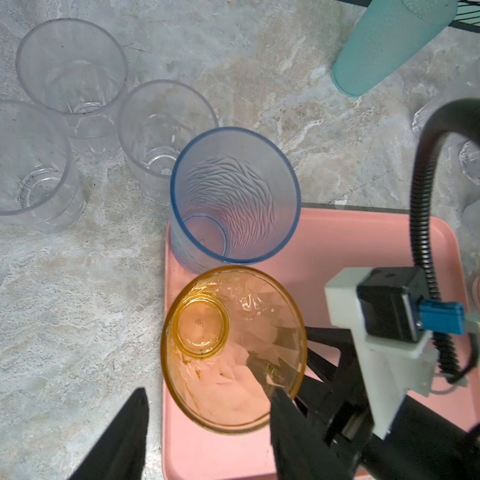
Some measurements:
The vertical component of the blue tumbler at [397, 27]'s offset from the gripper axis, in the wrist image, is 15.2 cm up.
Measured left/right from the fingertips, the blue tumbler at [397, 27] sits 20.1 cm right.
The arm's lateral step to align the jaws with the tray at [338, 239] is 15.9 cm right.
In the pointing direction, the distance still to close between the jaws and the blue tumbler at [397, 27] is 29.3 cm.
In camera coordinates, the tray has a depth of 33.2 cm.
